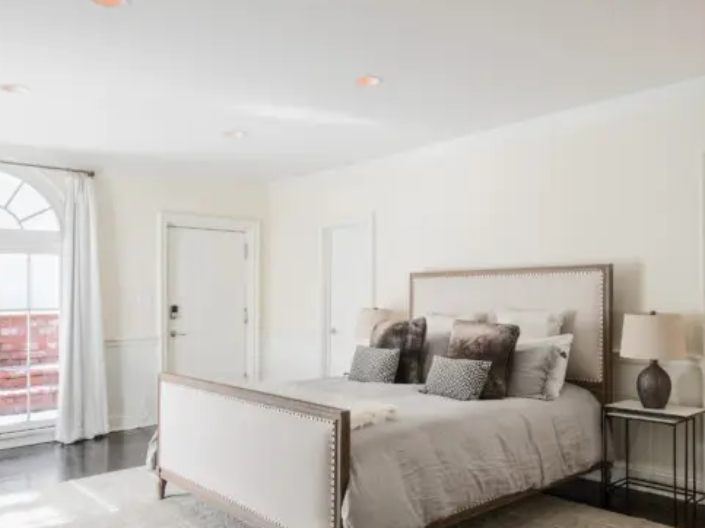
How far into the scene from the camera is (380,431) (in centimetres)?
268

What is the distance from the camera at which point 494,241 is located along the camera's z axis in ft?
15.3

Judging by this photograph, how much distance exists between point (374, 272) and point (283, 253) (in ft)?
4.89

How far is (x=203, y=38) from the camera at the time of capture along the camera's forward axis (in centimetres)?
319

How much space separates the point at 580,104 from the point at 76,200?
167 inches

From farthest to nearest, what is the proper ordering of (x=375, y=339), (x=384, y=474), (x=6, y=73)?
1. (x=375, y=339)
2. (x=6, y=73)
3. (x=384, y=474)

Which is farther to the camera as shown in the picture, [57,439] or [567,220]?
[57,439]

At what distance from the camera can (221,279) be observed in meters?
6.68

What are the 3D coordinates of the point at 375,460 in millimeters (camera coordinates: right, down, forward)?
(99, 817, 2559)

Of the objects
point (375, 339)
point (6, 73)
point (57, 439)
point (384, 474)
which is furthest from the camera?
point (57, 439)

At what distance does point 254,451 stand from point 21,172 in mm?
3859

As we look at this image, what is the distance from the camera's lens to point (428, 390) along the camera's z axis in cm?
367

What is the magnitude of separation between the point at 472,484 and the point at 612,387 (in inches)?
58.5

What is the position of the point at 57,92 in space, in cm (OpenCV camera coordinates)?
(-179, -104, 407)

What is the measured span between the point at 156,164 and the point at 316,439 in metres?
4.11

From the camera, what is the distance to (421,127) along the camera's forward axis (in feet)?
15.4

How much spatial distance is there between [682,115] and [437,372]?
2.13m

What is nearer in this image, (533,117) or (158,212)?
(533,117)

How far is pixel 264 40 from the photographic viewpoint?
319cm

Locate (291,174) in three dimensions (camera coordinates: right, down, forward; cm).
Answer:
(-61, -90, 650)

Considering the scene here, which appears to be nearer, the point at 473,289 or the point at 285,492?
the point at 285,492

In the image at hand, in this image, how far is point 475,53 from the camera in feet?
10.8

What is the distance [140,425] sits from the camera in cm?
607
